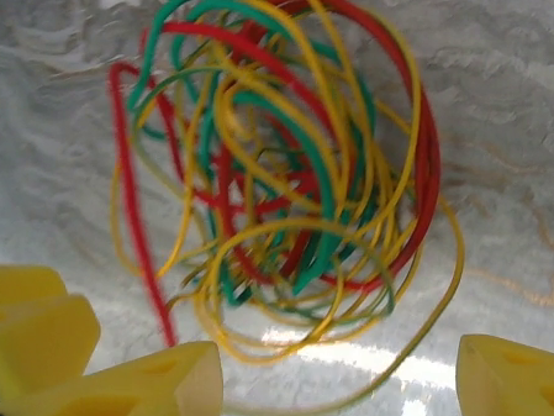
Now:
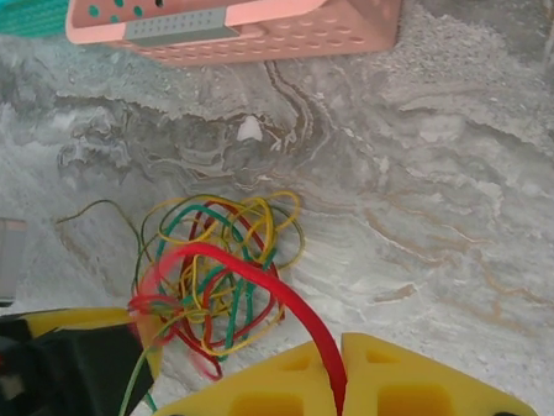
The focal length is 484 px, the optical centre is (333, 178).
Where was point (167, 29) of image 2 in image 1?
out of view
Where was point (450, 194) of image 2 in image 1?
[476, 88]
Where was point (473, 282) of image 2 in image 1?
[517, 239]
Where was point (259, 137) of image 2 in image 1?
[136, 1]
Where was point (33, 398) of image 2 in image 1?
out of view
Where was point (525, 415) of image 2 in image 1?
on the gripper
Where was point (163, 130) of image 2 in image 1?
out of view
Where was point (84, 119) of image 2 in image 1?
out of view
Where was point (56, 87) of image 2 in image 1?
out of view
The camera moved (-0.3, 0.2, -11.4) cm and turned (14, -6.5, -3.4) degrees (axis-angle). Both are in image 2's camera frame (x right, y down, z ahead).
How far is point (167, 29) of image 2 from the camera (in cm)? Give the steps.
In image 1: out of view, so can't triangulate
Depth by eye ≈ 25.9 cm
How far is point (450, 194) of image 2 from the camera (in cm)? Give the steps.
In image 1: (476, 88)
Lens distortion: small
Without the rotation = (476, 88) rotated by (-14, 6.5, 3.4) degrees = (538, 217)
Disparity in x = 538 − 450 = 88 px
Pixels from centre = 538 − 333 = 205 px
Depth = (focal length × move right − pixels from centre × move ahead) ÷ disparity = (484 × (-0.3) − 205 × (-11.4)) ÷ 88 = (-145.2 − (-2337)) ÷ 88 = 2191.8 ÷ 88 = 24.9 cm
